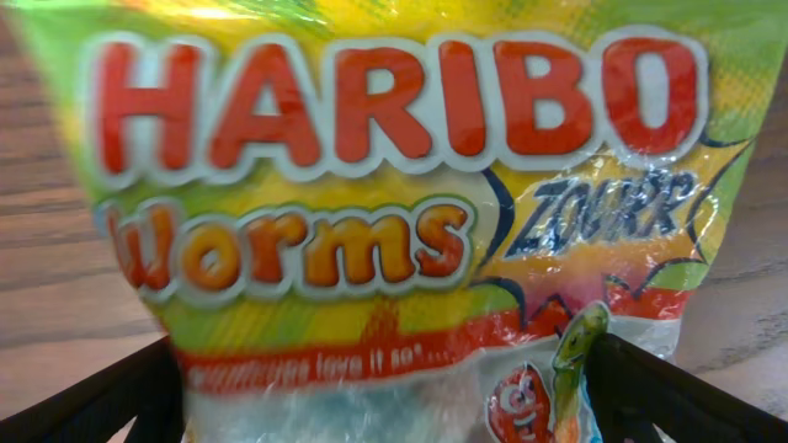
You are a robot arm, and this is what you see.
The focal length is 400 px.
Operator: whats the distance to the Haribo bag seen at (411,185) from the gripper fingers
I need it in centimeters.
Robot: 4.9
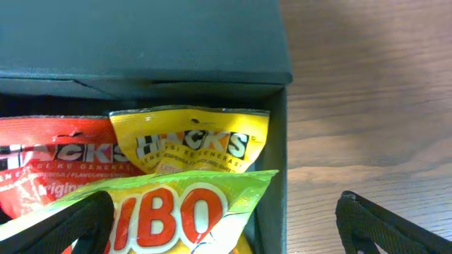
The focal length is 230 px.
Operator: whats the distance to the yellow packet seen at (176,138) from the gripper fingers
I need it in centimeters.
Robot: 8.6
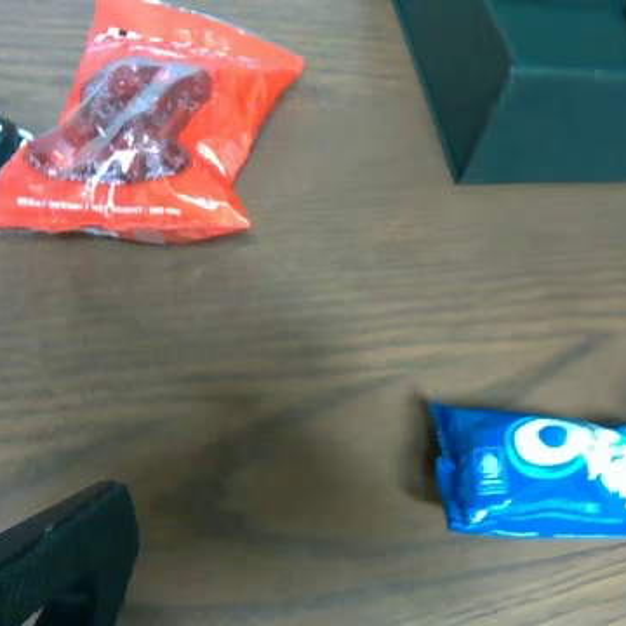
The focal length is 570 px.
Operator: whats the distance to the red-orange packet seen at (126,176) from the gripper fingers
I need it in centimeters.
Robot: 20.0
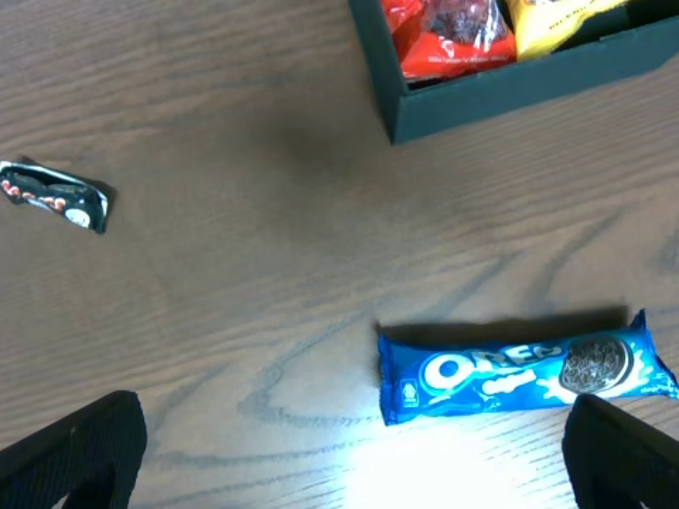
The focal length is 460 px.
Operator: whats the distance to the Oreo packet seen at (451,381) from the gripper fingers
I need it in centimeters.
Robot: 19.8
